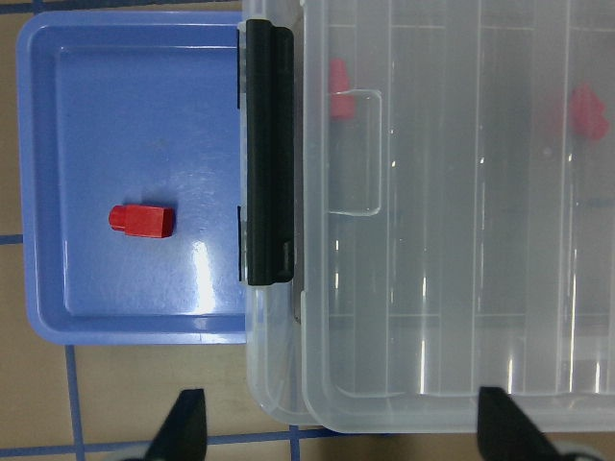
To grasp the red block at pixel 137,220, the jaws have to slide left.
The red block at pixel 137,220 lies ahead of the gripper tips, along the gripper axis, by 30 cm.
